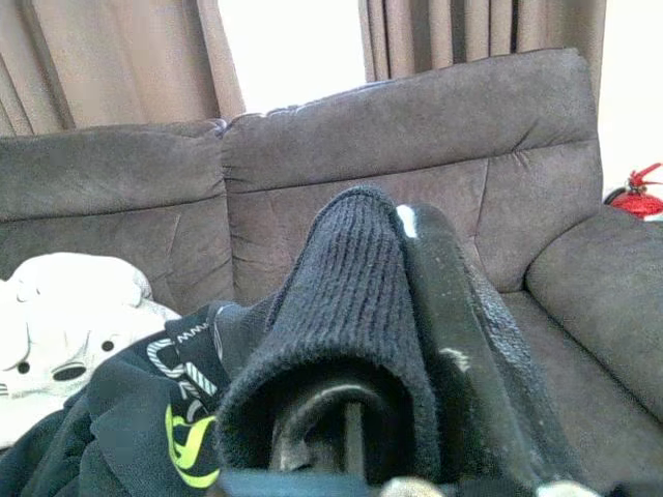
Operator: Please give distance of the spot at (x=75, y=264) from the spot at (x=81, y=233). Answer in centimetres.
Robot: 20.1 cm
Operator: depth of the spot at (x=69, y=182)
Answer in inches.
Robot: 38.5 in
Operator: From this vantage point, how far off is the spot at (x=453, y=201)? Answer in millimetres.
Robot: 915 mm
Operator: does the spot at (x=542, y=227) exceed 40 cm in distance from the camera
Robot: Yep
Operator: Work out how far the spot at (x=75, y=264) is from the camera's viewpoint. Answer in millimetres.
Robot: 808 mm
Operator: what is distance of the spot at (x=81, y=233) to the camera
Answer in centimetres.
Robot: 97.7 cm
